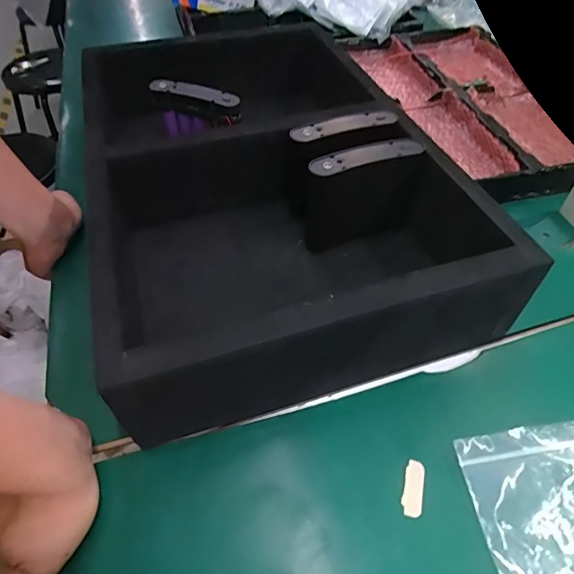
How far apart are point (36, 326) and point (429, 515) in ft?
3.538

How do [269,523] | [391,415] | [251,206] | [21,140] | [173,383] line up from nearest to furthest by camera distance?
[173,383] < [269,523] < [391,415] < [251,206] < [21,140]

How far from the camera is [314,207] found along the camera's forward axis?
0.488m

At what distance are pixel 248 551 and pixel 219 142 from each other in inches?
14.95

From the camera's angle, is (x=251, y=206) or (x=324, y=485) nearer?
(x=324, y=485)

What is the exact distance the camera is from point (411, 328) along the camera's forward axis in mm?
355

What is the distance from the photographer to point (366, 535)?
328 millimetres

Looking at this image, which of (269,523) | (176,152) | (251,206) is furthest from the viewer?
(251,206)

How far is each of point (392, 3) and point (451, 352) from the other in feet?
2.261

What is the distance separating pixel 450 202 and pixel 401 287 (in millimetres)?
190

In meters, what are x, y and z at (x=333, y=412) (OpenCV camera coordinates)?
(0.041, 0.111, 0.383)

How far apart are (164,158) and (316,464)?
336mm

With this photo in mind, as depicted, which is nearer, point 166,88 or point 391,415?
point 391,415

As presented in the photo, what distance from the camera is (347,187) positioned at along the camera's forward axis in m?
0.479

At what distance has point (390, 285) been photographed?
33.0cm

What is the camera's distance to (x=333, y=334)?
1.052 ft

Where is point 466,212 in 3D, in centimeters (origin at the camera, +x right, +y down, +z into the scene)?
(19.3, -8.0, 46.6)

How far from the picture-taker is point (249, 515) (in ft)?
1.132

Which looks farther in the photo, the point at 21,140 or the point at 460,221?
the point at 21,140

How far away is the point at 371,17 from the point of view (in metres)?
0.774

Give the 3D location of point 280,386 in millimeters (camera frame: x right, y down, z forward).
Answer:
(-6, 82, 359)

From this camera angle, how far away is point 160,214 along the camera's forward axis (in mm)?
492

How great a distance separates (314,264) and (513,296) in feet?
0.658
